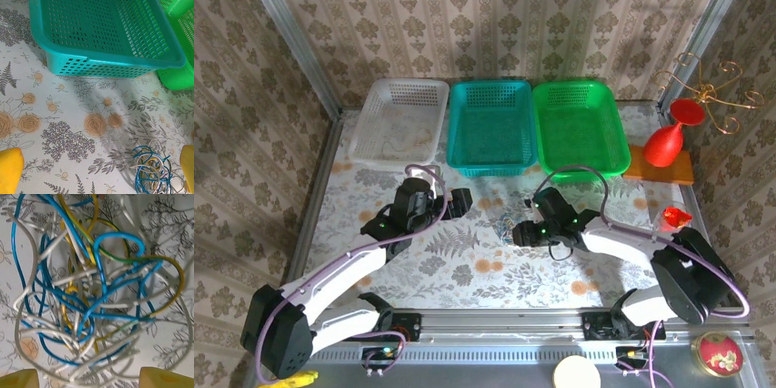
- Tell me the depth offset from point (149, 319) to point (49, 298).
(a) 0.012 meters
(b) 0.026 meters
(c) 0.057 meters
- (b)
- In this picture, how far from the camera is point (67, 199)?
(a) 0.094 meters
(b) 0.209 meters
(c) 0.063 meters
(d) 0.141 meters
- (d)
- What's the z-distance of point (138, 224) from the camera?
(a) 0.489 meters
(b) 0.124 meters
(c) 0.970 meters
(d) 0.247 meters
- (b)
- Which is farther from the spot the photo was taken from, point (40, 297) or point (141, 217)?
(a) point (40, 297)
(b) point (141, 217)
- (a)
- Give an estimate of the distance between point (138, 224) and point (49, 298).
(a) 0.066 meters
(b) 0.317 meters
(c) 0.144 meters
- (a)
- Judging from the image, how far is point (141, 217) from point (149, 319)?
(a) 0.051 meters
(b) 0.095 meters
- (a)
